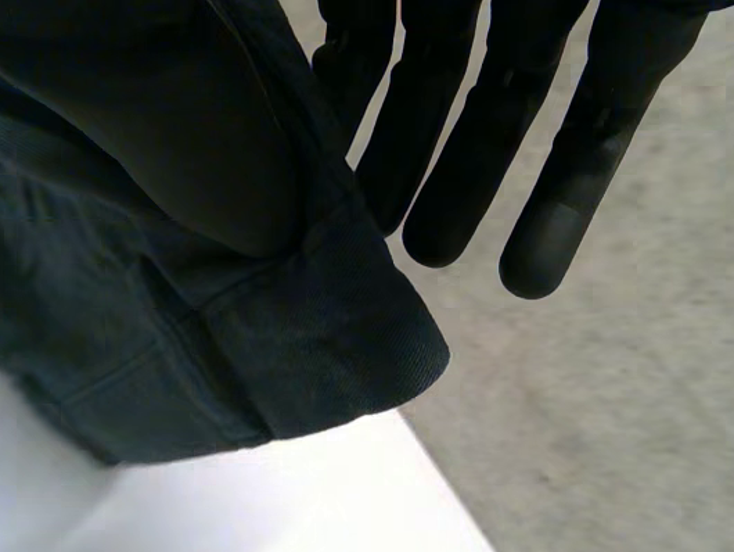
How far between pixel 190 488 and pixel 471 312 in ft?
1.36

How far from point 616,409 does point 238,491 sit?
0.44 meters

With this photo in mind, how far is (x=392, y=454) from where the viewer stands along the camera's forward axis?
0.65 meters

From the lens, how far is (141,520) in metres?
0.35

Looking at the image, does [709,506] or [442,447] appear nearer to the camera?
[709,506]

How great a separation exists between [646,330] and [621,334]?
0.086 ft

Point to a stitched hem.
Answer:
(331, 329)

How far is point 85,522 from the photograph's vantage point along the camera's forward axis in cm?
32.2

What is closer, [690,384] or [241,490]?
[241,490]

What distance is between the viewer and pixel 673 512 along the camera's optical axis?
1.971 ft

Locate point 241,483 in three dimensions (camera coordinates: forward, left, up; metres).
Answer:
(0.434, 0.100, -0.166)

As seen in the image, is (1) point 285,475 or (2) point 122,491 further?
(1) point 285,475

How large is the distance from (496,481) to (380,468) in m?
0.17

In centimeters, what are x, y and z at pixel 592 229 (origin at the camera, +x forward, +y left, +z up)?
(63.4, -26.2, 5.4)

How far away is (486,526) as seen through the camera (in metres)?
0.69

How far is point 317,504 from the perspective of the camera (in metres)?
0.48

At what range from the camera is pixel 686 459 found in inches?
23.45

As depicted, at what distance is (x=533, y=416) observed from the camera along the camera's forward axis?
26.14 inches
